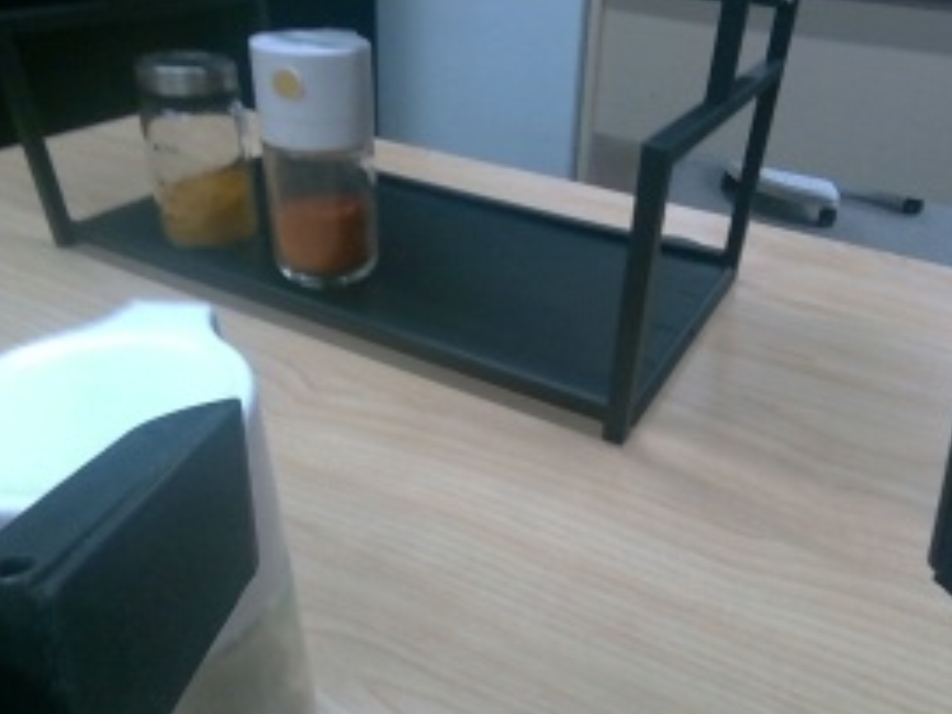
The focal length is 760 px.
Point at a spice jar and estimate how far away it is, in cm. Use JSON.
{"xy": [309, 64], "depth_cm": 40.3}
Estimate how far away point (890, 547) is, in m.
0.335
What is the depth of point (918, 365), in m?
0.466
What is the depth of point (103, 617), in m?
0.065
